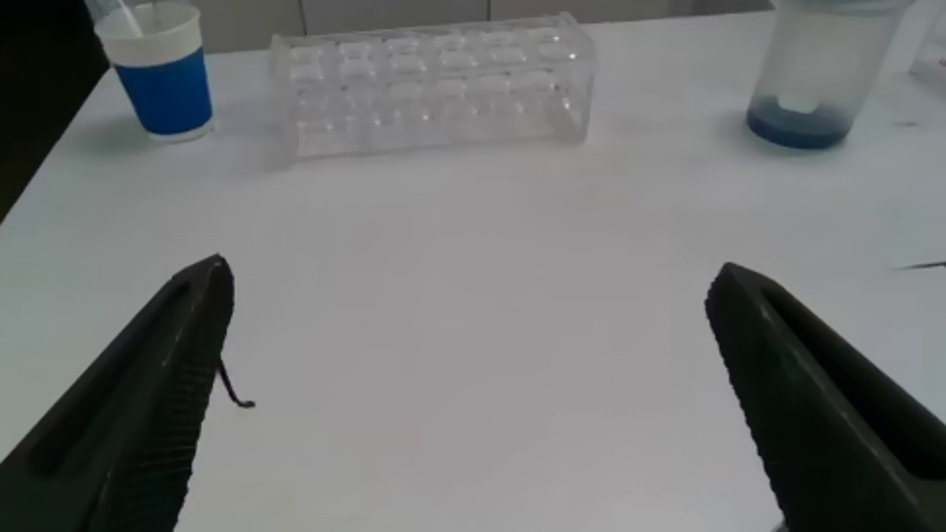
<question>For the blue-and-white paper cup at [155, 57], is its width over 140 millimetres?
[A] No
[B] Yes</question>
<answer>[A] No</answer>
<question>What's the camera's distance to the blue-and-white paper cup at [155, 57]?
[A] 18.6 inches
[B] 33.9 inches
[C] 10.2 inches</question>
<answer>[A] 18.6 inches</answer>
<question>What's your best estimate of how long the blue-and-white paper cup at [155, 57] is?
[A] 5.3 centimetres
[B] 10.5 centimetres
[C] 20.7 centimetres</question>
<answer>[B] 10.5 centimetres</answer>
